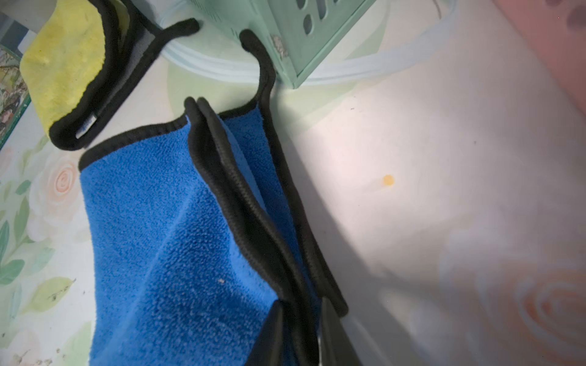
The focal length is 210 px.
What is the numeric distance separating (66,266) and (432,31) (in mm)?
337

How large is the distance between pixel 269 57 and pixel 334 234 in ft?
0.369

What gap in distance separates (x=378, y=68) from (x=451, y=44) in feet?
0.138

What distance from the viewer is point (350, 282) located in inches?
4.38

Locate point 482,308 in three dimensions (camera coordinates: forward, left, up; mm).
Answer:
(93, -85, -50)

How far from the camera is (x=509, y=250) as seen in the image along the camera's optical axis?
0.311 feet

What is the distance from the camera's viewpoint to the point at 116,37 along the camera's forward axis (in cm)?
20.4

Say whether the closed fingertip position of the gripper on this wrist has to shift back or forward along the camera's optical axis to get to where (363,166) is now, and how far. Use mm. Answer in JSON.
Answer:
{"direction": "forward", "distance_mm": 28}

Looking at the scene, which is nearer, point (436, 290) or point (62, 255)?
point (436, 290)

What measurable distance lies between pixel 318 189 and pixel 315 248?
3.3cm

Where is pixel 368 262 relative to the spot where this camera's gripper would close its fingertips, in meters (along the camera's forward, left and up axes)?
(0.016, -0.039, 0.014)

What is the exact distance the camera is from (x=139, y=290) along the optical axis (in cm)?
11.6

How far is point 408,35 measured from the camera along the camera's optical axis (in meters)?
0.132

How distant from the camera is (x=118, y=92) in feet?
0.682

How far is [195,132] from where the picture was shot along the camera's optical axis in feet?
0.381

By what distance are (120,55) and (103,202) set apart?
161 millimetres

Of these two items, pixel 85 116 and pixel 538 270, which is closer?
pixel 538 270

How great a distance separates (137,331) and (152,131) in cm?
11.0

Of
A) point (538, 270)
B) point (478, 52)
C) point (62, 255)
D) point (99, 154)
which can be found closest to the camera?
point (538, 270)

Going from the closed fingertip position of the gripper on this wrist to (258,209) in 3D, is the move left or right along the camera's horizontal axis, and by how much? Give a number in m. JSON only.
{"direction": "left", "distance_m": 0.019}

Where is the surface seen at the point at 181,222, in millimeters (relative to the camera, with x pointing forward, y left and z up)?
(113, 63, -17)

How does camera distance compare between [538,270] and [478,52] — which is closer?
[538,270]

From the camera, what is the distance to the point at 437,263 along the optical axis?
102 millimetres

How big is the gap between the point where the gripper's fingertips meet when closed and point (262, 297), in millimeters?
17

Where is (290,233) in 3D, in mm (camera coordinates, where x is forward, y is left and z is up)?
(116, 3, -23)

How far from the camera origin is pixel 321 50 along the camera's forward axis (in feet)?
0.465

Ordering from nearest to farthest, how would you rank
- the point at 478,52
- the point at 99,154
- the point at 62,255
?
the point at 478,52 < the point at 99,154 < the point at 62,255
